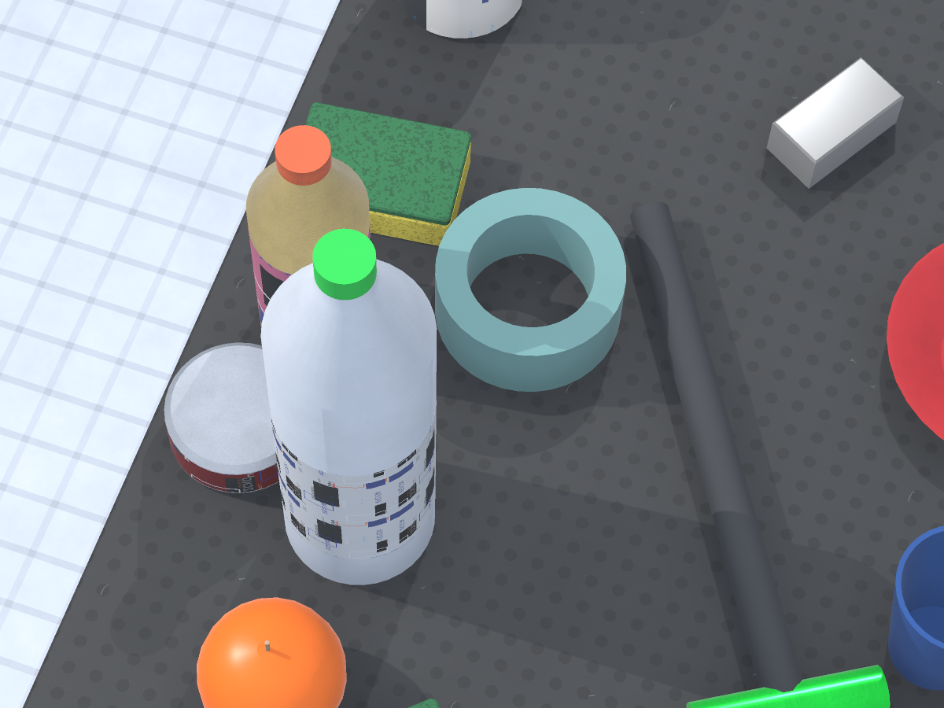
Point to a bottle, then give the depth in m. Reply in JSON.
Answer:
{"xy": [353, 411], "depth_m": 1.216}

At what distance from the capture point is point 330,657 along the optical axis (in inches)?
52.68

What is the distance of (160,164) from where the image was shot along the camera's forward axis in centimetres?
239.3

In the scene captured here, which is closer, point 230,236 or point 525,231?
point 525,231

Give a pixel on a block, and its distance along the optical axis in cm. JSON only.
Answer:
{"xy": [835, 123], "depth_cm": 153.2}

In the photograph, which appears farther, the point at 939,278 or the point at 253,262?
the point at 939,278

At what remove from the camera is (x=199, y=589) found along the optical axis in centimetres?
142.1

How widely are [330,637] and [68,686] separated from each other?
0.160m

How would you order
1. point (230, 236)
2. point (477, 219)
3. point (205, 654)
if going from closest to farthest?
point (205, 654)
point (477, 219)
point (230, 236)

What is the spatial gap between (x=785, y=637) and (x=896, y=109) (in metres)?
0.363

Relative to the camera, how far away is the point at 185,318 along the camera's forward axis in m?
2.318

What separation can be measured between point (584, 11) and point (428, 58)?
10.8 centimetres

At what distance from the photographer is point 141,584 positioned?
142.2cm

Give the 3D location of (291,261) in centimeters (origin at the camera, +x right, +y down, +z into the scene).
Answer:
(-10.0, -5.1, 136.6)

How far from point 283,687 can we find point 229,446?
0.546 feet

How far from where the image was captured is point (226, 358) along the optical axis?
144.9 centimetres

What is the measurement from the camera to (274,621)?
133.5 cm

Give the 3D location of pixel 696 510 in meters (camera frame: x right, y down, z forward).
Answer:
(0.132, 0.091, 1.448)

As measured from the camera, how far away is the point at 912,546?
1342 mm
